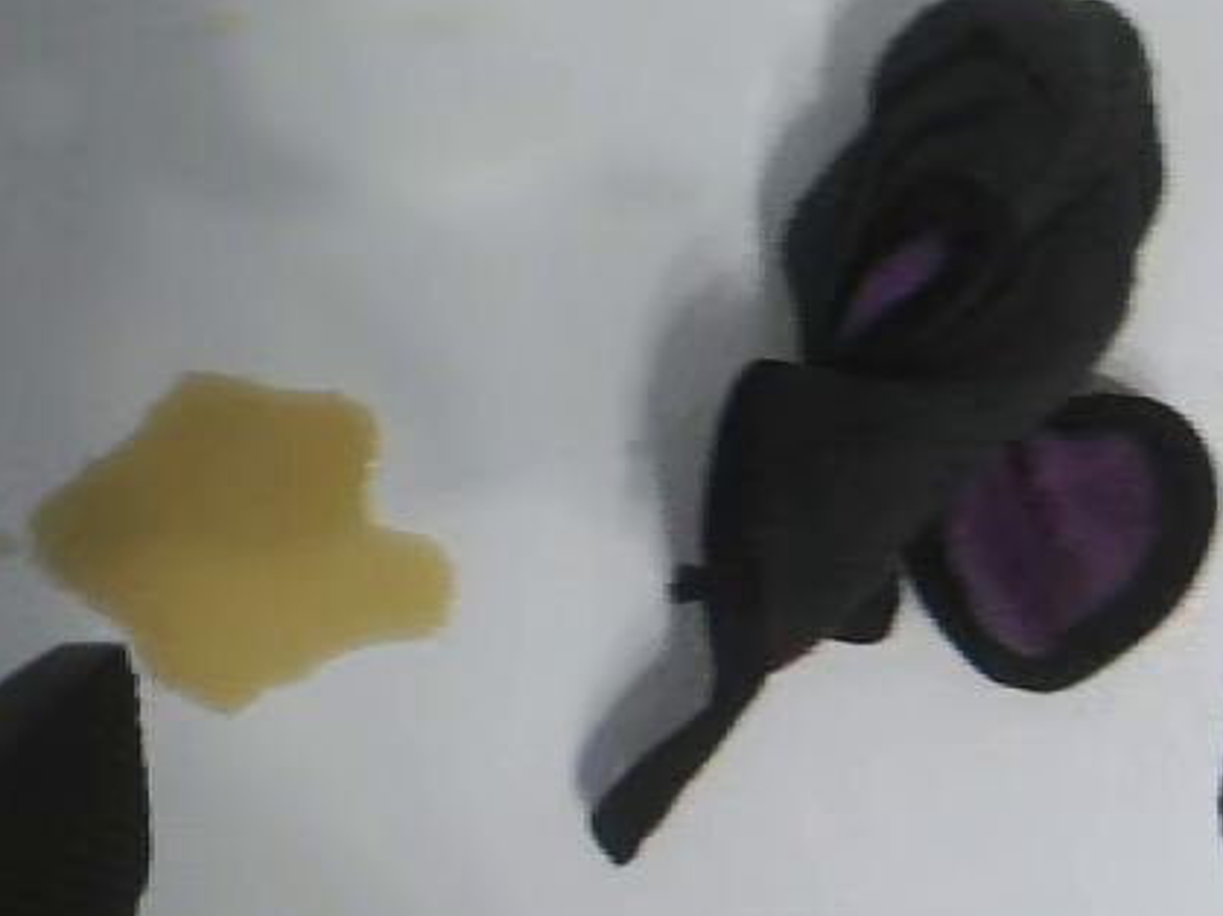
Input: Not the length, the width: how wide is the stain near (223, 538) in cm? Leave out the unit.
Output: 5.8
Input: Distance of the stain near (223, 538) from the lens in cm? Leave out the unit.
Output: 27.7
